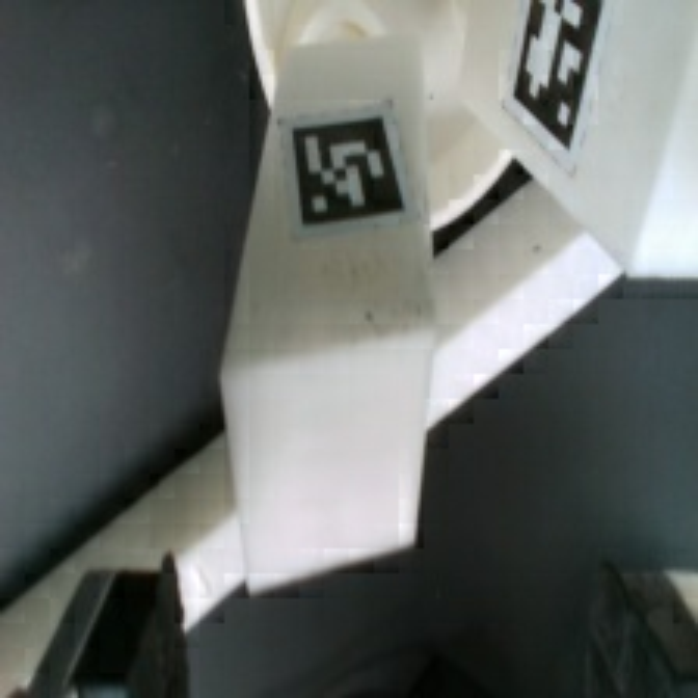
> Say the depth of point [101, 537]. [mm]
roughly 211 millimetres
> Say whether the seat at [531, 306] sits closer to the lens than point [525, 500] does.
yep
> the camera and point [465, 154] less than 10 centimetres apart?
nope
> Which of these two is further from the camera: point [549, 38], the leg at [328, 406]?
point [549, 38]
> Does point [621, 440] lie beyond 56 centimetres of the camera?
nope
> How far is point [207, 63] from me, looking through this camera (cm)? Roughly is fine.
roughly 16 centimetres
